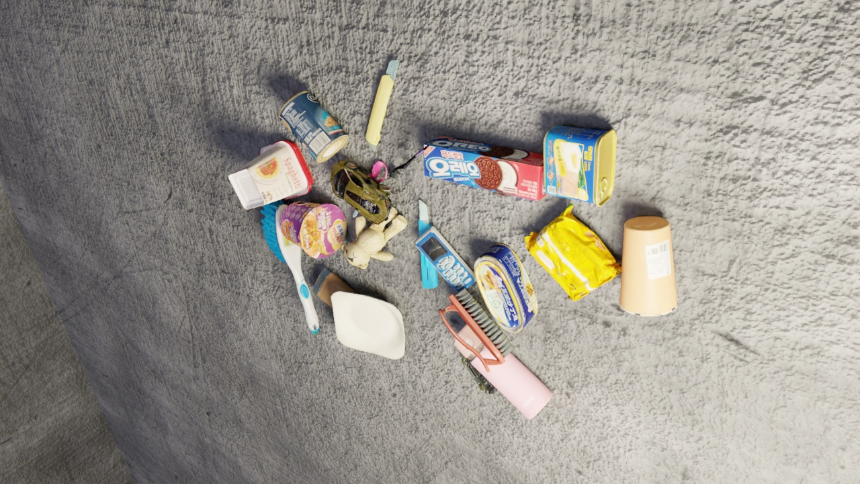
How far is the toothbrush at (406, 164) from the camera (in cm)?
102.1
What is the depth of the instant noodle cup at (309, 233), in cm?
123.7
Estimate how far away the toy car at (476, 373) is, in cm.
117.7
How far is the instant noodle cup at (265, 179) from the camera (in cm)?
122.2
